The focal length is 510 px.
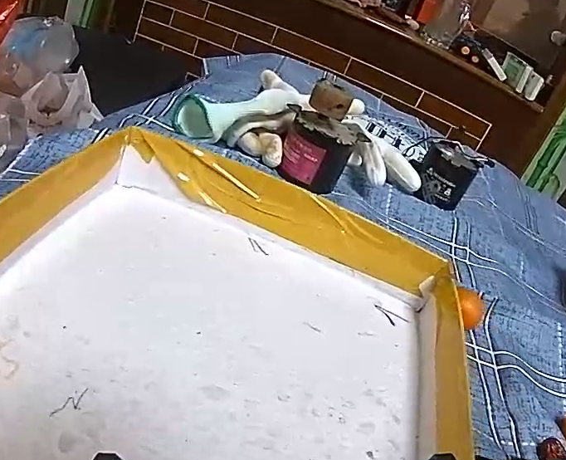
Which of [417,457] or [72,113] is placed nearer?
[417,457]

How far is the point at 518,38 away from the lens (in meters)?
1.26

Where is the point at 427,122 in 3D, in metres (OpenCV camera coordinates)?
(0.366, -0.284, 1.256)

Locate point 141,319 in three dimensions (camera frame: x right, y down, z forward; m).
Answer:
(-0.068, 0.042, 0.237)

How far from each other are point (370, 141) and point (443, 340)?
0.23m

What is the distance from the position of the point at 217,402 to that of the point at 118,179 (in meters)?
0.17

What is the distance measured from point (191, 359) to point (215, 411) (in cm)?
2.9

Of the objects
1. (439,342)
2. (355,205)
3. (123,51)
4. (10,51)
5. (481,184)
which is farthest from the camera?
(123,51)

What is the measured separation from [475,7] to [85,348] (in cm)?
139.5

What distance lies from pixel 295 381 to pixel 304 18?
1.12 meters

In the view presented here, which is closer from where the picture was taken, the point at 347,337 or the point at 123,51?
the point at 347,337

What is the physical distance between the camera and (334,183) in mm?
444

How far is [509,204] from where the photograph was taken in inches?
24.32

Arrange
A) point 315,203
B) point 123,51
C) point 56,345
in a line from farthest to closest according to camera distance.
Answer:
point 123,51 → point 315,203 → point 56,345

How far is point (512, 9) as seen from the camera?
1230 mm

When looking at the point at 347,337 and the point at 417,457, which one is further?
the point at 347,337

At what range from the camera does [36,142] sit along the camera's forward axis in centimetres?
32.9

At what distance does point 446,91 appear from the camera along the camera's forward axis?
3.969 feet

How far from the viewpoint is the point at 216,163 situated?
12.63 inches

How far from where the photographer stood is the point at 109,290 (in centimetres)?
24.5

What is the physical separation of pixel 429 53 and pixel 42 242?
1.13 m

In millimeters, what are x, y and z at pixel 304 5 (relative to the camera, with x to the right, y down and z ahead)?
(52, -557, 1172)

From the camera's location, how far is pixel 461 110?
1225 millimetres
